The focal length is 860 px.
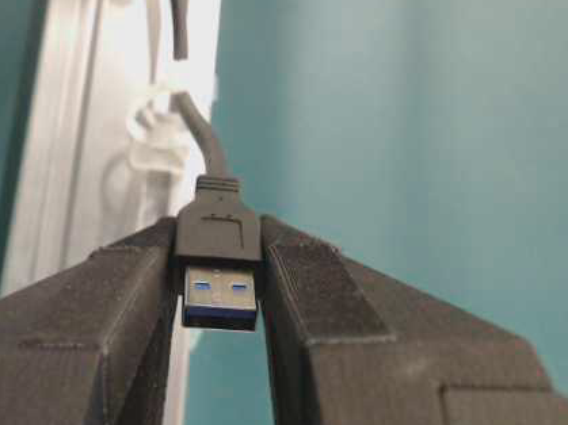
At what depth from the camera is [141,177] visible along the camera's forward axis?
282mm

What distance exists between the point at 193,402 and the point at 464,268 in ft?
0.359

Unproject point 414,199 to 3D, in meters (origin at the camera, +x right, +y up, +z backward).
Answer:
(0.048, 0.005, -0.323)

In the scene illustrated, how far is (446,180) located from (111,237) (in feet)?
0.425

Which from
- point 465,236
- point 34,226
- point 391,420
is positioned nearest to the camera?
point 391,420

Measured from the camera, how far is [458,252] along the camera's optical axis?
31.9 cm

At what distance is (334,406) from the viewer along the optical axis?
0.079 meters

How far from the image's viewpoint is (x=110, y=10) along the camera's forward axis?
30.2 cm

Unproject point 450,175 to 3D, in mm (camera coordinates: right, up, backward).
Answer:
(63, 14, -329)

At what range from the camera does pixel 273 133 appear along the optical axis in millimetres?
322

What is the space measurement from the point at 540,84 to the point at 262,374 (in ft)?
0.533

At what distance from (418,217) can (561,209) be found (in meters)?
0.057

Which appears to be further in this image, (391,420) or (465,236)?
(465,236)

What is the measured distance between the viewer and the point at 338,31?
0.341 meters

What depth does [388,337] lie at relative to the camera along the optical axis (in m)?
0.089

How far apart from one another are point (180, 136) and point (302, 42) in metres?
0.081

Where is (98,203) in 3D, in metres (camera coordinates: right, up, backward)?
(-0.060, 0.003, -0.277)

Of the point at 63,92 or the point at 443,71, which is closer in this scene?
the point at 63,92

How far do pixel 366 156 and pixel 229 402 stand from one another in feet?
0.344

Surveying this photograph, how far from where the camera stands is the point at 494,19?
35.5 cm

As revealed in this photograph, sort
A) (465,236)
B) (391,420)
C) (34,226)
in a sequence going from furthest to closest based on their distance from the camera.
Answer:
(465,236) > (34,226) > (391,420)

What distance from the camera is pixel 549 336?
315 millimetres
